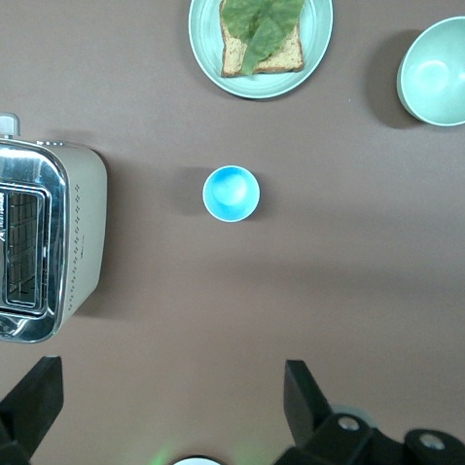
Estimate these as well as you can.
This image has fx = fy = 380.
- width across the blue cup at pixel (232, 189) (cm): 8
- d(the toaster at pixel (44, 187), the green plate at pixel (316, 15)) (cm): 43
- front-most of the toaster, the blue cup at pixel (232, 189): toaster
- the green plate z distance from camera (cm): 52
